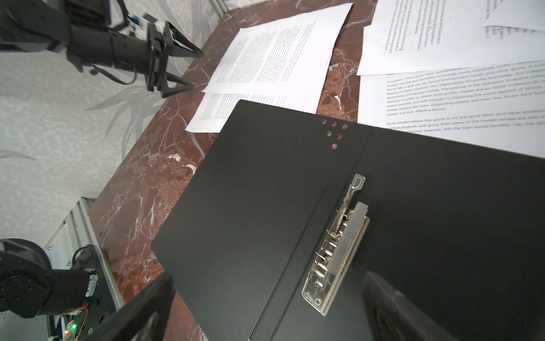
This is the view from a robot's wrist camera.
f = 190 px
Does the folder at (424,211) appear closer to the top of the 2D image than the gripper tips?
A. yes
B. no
A
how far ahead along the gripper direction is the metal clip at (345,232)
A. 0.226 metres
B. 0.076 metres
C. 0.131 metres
B
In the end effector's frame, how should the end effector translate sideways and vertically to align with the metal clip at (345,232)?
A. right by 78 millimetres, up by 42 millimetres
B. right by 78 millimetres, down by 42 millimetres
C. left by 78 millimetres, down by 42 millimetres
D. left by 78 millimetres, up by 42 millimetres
B
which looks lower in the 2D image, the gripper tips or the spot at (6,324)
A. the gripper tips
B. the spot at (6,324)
B
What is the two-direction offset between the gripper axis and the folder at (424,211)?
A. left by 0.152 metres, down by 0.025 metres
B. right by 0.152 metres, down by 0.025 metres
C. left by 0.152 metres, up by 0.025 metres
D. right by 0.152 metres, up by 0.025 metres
B
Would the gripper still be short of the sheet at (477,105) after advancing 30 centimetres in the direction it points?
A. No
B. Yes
A
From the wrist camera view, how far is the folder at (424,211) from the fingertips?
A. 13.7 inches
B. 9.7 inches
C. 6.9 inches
C
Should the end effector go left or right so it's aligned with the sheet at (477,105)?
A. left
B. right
B
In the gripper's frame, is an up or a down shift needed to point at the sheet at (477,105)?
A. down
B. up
B
